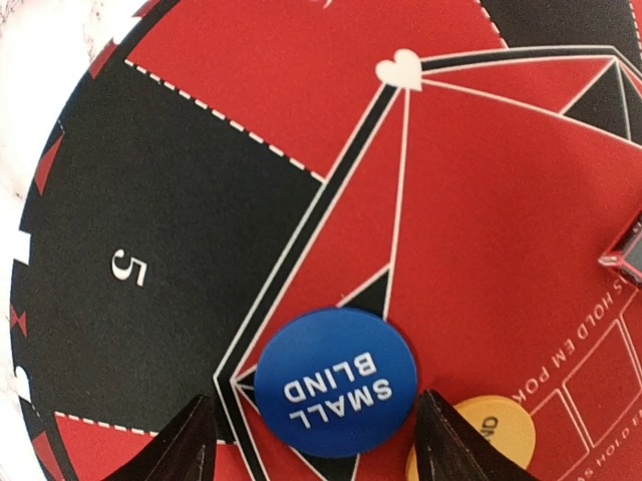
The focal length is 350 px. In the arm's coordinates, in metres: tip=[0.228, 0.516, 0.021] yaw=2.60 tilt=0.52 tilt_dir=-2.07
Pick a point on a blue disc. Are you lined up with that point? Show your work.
Blue disc: pixel (335, 380)
Going straight down, the gripper lands at: (316, 412)
Offset right in the image ≈ 0.005 m
Offset up in the image ≈ 0.010 m
Image right, in the arm's axes = (cos(yaw), sin(yaw)) = (cos(2.60), sin(2.60)) = (-0.857, 0.516)
Image up, in the arm's axes = (-sin(yaw), cos(yaw)) = (-0.516, -0.857)
Move = offset right × image right + offset up × image up = 0.005 × (-0.857, 0.516) + 0.010 × (-0.516, -0.857) = (-0.009, -0.006) m
New position = tip + move = (0.228, 0.516) + (-0.009, -0.006) = (0.219, 0.510) m
Distance to move = √((-0.009)² + (-0.006)²) = 0.011 m
Lined up (within 0.02 m)? 0.011 < 0.02, so yes
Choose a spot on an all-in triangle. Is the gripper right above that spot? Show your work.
All-in triangle: pixel (600, 107)
Going straight down, the gripper lands at: (316, 412)
Offset right in the image ≈ 0.117 m
Offset up in the image ≈ 0.103 m
Image right, in the arm's axes = (cos(yaw), sin(yaw)) = (cos(2.60), sin(2.60)) = (-0.857, 0.516)
Image up, in the arm's axes = (-sin(yaw), cos(yaw)) = (-0.516, -0.857)
Move = offset right × image right + offset up × image up = 0.117 × (-0.857, 0.516) + 0.103 × (-0.516, -0.857) = (-0.153, -0.028) m
New position = tip + move = (0.228, 0.516) + (-0.153, -0.028) = (0.075, 0.488) m
Distance to move = √((-0.153)² + (-0.028)²) = 0.156 m
Lined up (within 0.02 m)? 0.156 ≥ 0.02, so no
